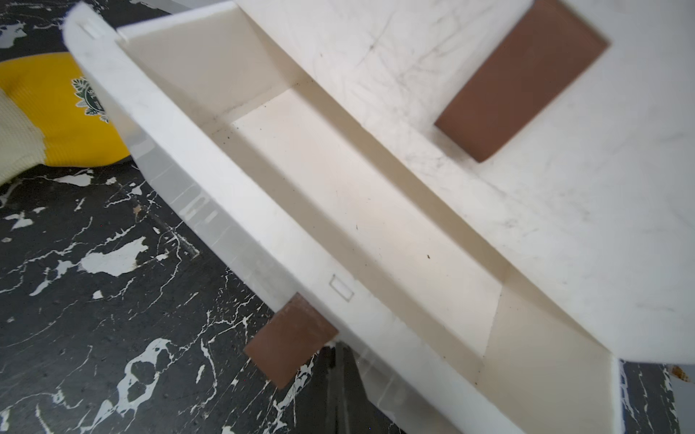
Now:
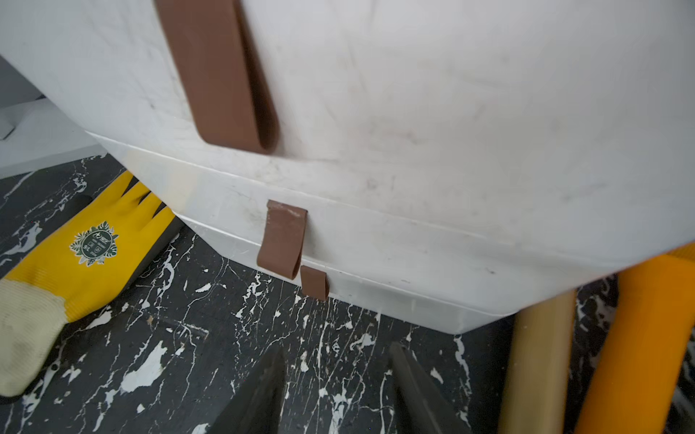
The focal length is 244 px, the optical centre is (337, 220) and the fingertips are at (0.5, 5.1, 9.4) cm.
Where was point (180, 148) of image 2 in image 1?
[350, 91]
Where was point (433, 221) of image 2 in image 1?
[528, 272]
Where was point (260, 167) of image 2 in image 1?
[421, 155]
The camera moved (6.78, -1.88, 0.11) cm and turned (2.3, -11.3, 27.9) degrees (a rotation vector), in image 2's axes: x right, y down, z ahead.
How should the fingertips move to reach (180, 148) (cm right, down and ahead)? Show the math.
Match in image 1: (350, 91)
Lens distortion: small
Without the rotation = (350, 91) rotated by (-2.3, 11.3, -27.9) degrees = (337, 100)
Disparity in x = 337 − 180 = 157 px
Pixels from centre = 337 − 337 = 0 px
Depth = (focal length × move right − pixels from centre × move ahead) ÷ disparity = (244 × 6.78 − 0 × 0.11) ÷ 157 = (1654.32 − 0) ÷ 157 = 1654.32 ÷ 157 = 10.5 cm
Right of the camera ≈ -6.8 cm
Down from the camera ≈ -2.9 cm
Offset = (right, down, depth) − fingertips = (-6.8, -2.9, 10.5) − (0.5, 5.1, 9.4) = (-7.3, -8.0, 1.1) cm
Between the fingers? no
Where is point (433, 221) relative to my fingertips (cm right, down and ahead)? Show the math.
Match in image 1: (528, 272)
Lens distortion: small
Without the rotation = (528, 272) rotated by (-2.3, 11.3, -27.9) degrees = (626, 164)
Disparity in x = 626 − 433 = 193 px
Pixels from centre = 626 − 337 = 289 px
Depth = (focal length × move right − pixels from centre × move ahead) ÷ disparity = (244 × 6.78 − 289 × 0.11) ÷ 193 = (1654.32 − 31.79) ÷ 193 = 1622.53 ÷ 193 = 8.4 cm
Right of the camera = (x − centre x) × depth ÷ focal length = (433 − 337) × 8.4 ÷ 244 = 3.3 cm
Down from the camera = (y − centre y) × depth ÷ focal length = (221 − 220) × 8.4 ÷ 244 = 0.0 cm
Offset = (right, down, depth) − fingertips = (3.3, 0.0, 8.4) − (0.5, 5.1, 9.4) = (2.8, -5.1, -1.0) cm
Between the fingers? no
